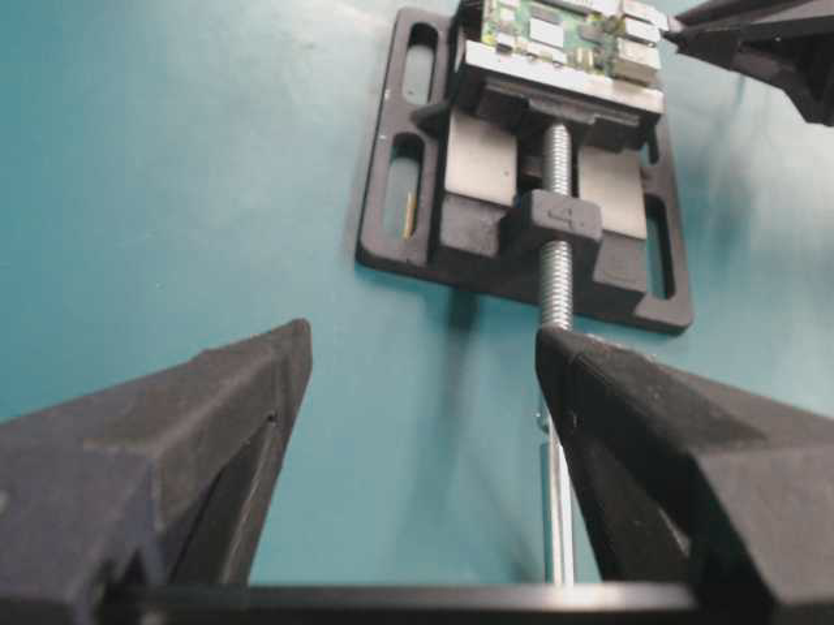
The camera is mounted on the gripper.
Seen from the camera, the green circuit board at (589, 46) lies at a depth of 0.426 m.
